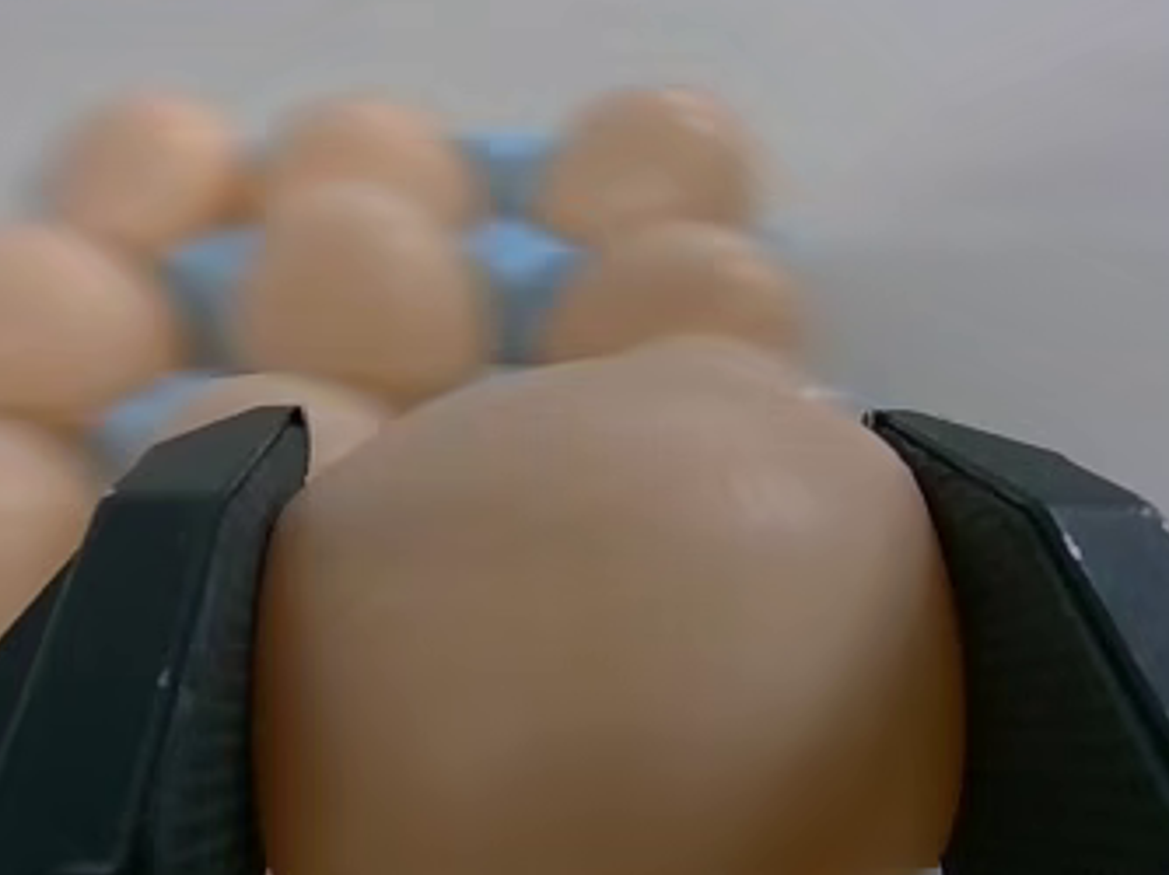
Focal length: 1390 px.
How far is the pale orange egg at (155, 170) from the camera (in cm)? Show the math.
Physical size ~ 3.9 cm
Endpoints: (56, 214), (239, 134)
Apparent size = sqrt((239 - 56)**2 + (214 - 134)**2) = 200 px
Depth = focal length * physical size / apparent size = 1390 * 3.9 / 200 = 27.1 cm
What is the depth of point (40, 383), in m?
0.221
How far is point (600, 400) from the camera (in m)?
0.090
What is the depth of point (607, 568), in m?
0.079
